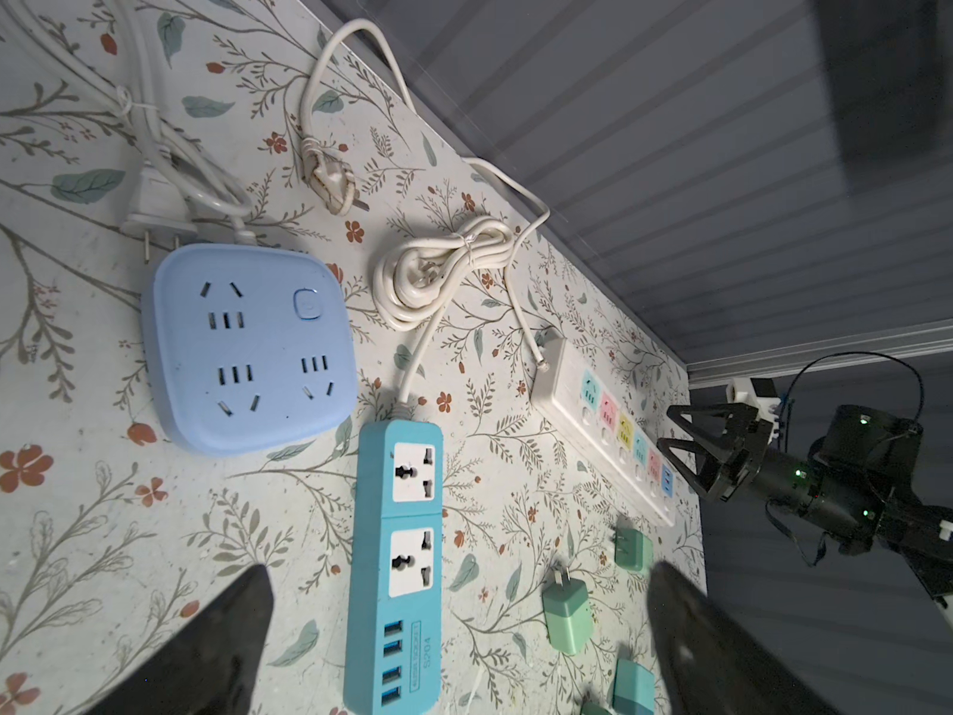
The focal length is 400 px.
Q1. Would a hand coming straight in from the right edge of the frame pass the green plug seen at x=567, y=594's horizontal position before reaching the teal power strip seen at x=392, y=674's?
A1. Yes

Q2. Counting sideways only, which of the green plug or the teal power strip seen at x=392, y=674 sits farther from the left side of the frame?
A2. The green plug

Q3. If this photo were converted to a disparity image with closer points shown lighter, which would be lighter, the teal power strip seen at x=392, y=674 or the green plug?
A3. The teal power strip

Q4. If a torch held at the camera lights two identical objects, which ends up lit more strongly, the teal power strip seen at x=392, y=674 or the green plug?
A4. The teal power strip

